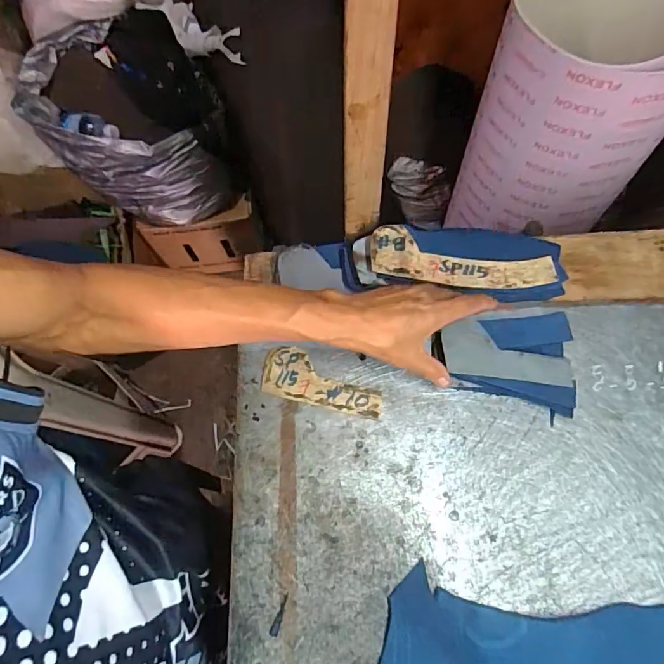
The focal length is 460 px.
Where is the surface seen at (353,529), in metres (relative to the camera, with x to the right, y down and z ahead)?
(0.021, 0.191, 0.442)

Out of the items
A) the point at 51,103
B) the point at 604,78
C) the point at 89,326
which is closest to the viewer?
the point at 89,326

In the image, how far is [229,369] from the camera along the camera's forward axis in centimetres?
152.8

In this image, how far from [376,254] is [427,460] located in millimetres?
222

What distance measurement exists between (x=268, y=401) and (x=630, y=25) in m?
0.912

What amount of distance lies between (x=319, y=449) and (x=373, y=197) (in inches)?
10.68

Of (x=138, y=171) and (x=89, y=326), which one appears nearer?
(x=89, y=326)

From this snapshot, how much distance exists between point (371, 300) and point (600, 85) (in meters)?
0.480

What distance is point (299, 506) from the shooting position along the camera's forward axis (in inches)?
17.69

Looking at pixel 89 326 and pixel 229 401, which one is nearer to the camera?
pixel 89 326

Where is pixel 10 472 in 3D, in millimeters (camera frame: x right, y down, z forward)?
(-166, 73, 235)

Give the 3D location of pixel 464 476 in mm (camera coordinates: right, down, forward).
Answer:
(132, 145, 462)

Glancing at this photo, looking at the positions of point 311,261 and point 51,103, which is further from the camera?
point 51,103

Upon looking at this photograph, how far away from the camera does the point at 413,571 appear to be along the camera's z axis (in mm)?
429

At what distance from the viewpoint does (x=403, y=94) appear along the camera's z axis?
3.905 feet

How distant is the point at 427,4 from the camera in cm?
98.8

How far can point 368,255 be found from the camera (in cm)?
51.5

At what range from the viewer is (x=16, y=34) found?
122.7 cm

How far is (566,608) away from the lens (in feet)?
1.361

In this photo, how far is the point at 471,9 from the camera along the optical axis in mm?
989

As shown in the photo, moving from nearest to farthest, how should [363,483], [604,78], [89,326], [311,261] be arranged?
1. [89,326]
2. [363,483]
3. [311,261]
4. [604,78]

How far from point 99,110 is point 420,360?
1.123 m

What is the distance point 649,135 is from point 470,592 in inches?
27.30
